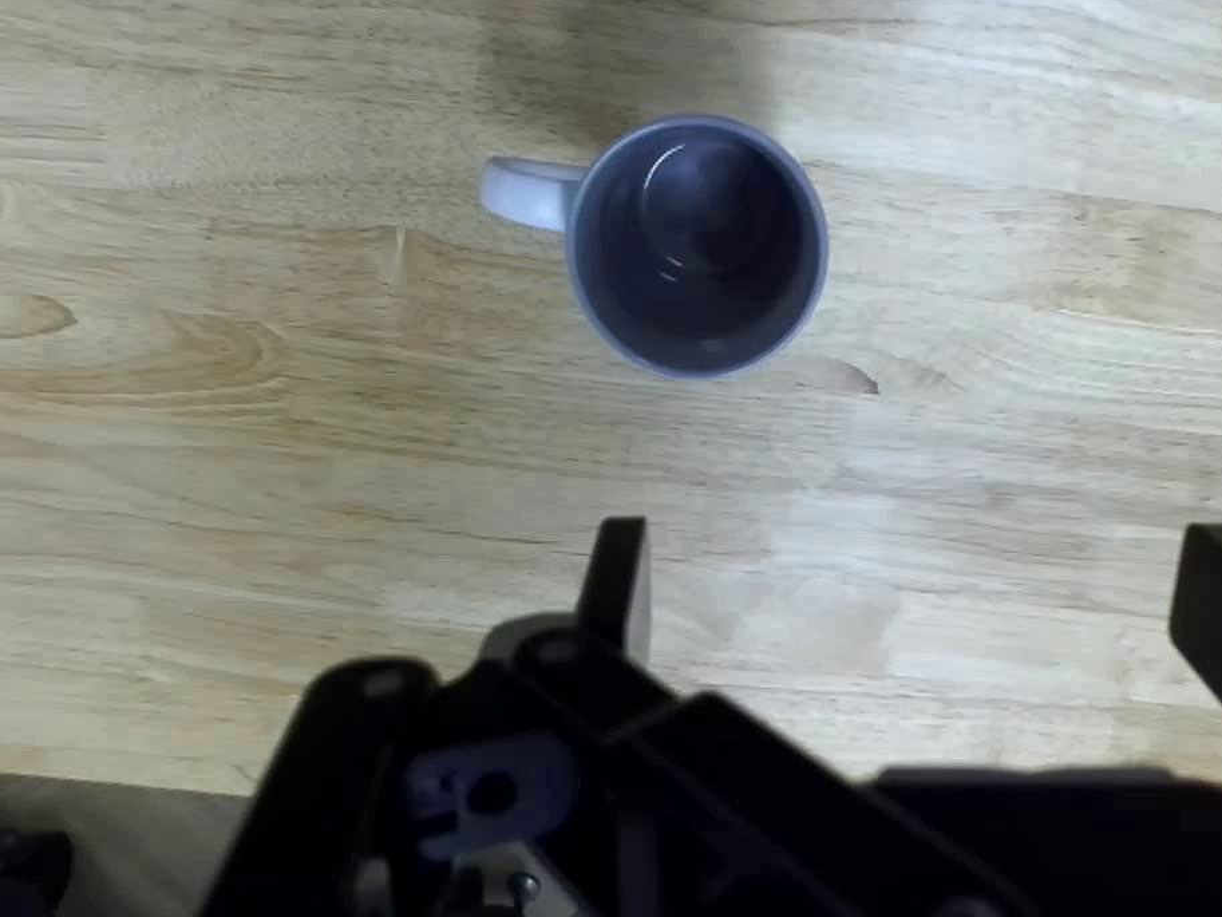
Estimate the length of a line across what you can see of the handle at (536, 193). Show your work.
Real size ≈ 3.3 cm
Edges: (481, 184), (573, 200)
Size in the image = √((573 - 481)² + (200 - 184)²) = 93 px
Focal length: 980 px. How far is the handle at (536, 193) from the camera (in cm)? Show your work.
Distance from the camera = focal length × real size / size in the image = 980 × 3.3 / 93 = 34.8 cm
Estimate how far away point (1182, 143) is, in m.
0.425
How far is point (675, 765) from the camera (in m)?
0.089
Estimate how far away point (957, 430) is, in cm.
47.1
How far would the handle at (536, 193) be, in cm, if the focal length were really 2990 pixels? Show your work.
Distance from the camera = focal length × real size / size in the image = 2990 × 3.3 / 93 = 106.1 cm
